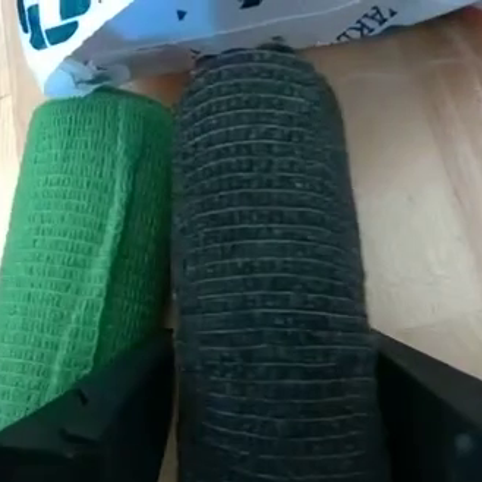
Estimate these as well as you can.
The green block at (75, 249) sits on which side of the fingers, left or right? I'm going with left.
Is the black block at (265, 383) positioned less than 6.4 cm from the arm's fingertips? Yep
